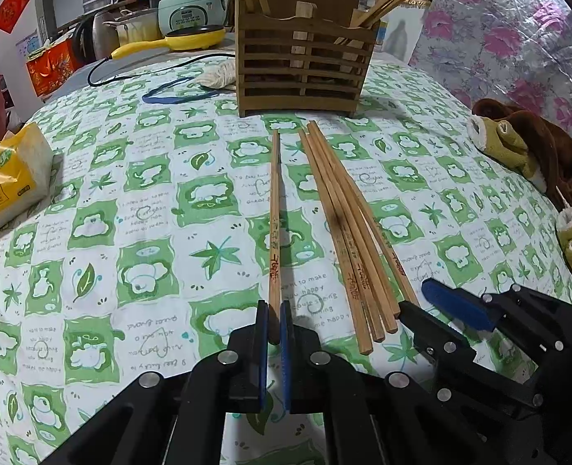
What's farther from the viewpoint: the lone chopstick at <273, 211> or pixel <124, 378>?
Looks like the lone chopstick at <273, 211>.
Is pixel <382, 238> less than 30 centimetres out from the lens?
Yes
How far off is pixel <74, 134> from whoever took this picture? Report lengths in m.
0.22 metres or so.
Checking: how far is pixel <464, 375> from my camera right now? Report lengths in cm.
Pixel <464, 375> sits about 8 centimetres away.
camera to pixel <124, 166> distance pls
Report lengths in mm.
Close to 192 millimetres.
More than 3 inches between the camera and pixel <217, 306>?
Yes
